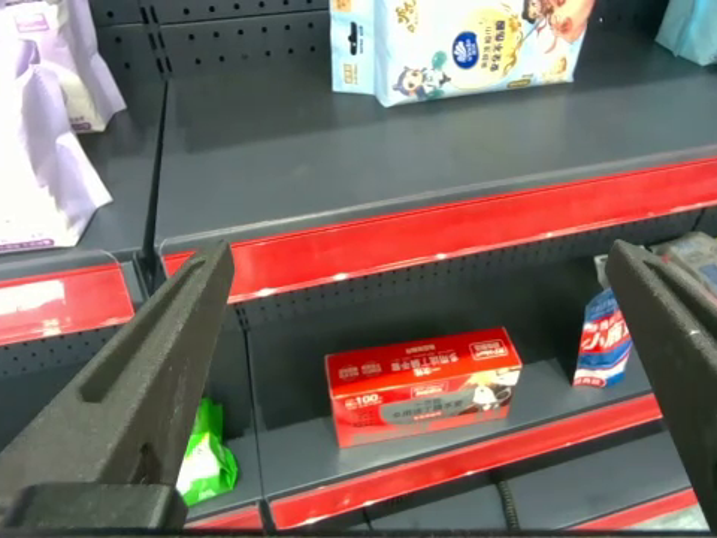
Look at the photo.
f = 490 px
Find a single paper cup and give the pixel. No single paper cup in view.
Where in the image can you see a shelf? 507,165
